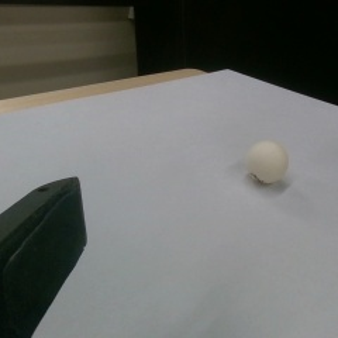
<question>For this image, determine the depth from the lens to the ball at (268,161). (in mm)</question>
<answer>The ball at (268,161) appears at a camera distance of 273 millimetres.</answer>
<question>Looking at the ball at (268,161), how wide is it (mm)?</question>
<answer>The ball at (268,161) measures 38 millimetres across.</answer>
